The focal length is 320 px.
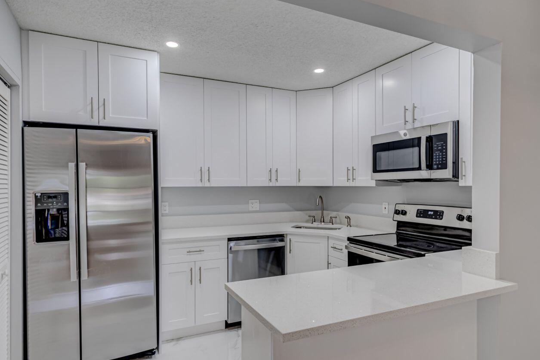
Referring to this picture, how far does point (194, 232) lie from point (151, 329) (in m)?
0.93

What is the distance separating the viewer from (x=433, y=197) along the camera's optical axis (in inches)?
110

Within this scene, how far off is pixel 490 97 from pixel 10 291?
9.68 feet

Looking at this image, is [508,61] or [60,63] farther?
[60,63]

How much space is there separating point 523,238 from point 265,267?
2094mm

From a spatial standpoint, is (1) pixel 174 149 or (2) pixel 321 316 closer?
(2) pixel 321 316

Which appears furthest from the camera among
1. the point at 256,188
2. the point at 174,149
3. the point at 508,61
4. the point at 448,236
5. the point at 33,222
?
the point at 256,188

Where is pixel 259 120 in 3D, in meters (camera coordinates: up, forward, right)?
(0.65, 3.53, -0.12)

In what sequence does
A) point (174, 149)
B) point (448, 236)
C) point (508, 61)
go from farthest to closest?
point (174, 149), point (448, 236), point (508, 61)

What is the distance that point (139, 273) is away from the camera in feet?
7.97

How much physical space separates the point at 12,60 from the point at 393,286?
8.16ft

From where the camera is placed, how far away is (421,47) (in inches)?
100

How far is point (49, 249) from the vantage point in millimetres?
2146

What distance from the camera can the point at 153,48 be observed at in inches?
100

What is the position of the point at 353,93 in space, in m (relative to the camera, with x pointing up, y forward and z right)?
(0.87, 3.28, 0.83)

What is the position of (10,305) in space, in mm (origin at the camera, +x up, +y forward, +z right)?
(-808, 1990, -1673)

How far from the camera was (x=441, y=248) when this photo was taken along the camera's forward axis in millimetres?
2394

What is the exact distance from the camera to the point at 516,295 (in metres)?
1.59

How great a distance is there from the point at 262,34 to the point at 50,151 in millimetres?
1689

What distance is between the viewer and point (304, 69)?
3020mm

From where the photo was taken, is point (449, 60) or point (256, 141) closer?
point (449, 60)

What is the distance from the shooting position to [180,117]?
10.3 ft

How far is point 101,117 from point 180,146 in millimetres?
852
